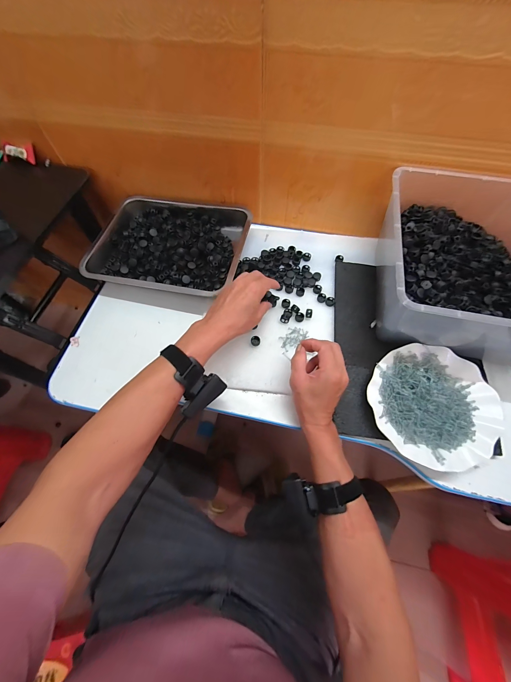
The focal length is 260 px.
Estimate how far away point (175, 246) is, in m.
0.539
